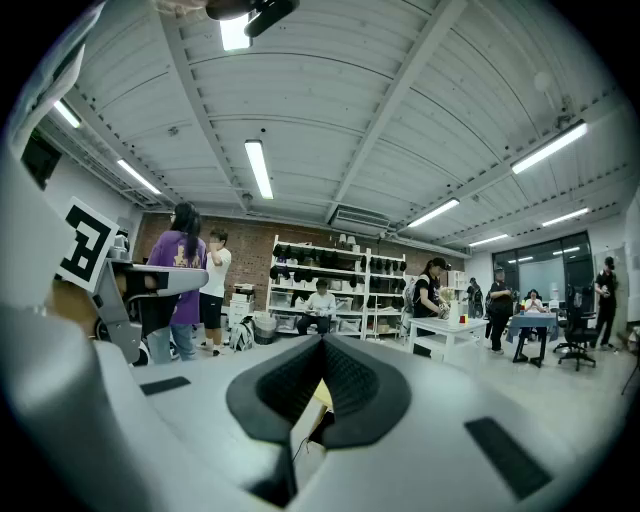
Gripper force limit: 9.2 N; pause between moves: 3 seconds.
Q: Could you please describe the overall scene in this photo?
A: This is a wide fisheye view of a busy workshop-like room with a white beamed ceiling and bright strip lights. Several people are standing or sitting around tables and white shelves, with a brick wall at the back. A pale gripper with dark, textured fingers fills the foreground.
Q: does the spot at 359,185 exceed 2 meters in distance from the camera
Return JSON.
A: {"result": true}
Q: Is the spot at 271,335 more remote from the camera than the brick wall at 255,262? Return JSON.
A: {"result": false}
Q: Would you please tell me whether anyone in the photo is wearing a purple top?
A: Yes, a person with long dark hair on the left is wearing a purple top.
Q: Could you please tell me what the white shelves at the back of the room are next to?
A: The white shelves stand in front of a brick wall.
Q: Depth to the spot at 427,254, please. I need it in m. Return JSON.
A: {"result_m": 4.37}
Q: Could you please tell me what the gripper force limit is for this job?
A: The gripper force limit is 9.2 N.
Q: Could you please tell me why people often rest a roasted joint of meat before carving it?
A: Resting the meat helps it hold on to its juices when it is carved.
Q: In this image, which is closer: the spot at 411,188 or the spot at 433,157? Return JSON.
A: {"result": "spot at 433,157"}
